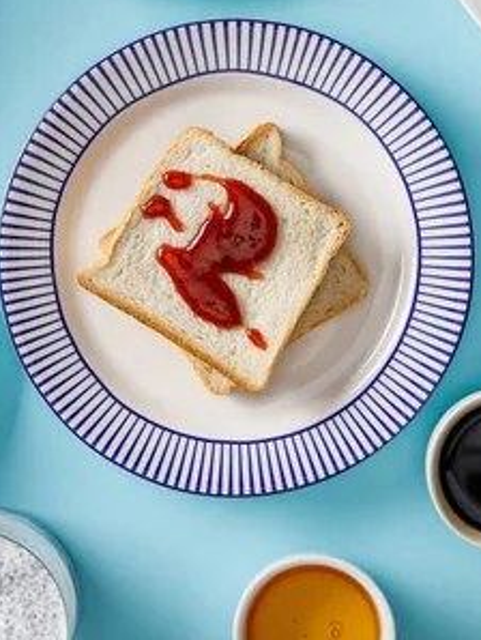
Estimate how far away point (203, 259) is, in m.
0.81
